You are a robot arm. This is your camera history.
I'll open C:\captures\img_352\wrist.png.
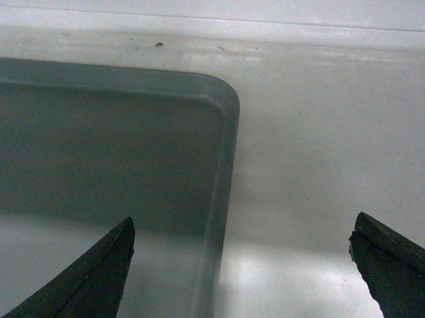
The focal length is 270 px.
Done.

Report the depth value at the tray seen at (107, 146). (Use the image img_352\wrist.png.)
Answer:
around 17.6 centimetres
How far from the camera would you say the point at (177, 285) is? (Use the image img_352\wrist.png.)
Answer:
around 12.1 centimetres
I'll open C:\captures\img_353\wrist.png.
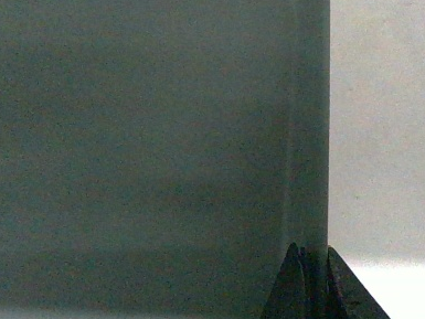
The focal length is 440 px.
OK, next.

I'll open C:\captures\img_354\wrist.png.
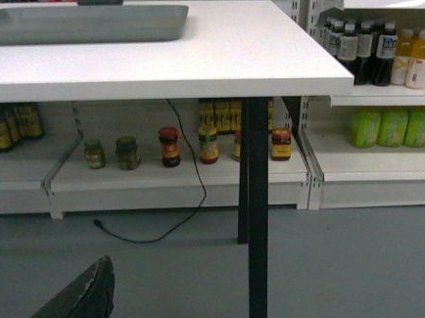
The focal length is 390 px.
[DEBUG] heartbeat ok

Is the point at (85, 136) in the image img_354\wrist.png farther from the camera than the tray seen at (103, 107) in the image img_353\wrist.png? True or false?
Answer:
true
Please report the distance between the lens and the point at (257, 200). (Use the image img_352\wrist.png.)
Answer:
around 15.3 centimetres
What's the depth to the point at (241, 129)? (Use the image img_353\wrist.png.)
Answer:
around 12.4 centimetres
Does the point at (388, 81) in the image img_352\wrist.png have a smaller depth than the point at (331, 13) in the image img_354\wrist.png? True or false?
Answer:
true
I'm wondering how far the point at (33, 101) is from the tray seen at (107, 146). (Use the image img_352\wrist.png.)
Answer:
around 8.4 centimetres
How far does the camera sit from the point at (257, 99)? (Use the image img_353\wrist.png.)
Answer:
around 12.9 centimetres
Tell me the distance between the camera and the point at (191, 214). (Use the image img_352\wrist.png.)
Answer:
around 14.3 centimetres
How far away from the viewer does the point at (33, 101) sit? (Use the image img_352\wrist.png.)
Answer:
around 20.5 centimetres
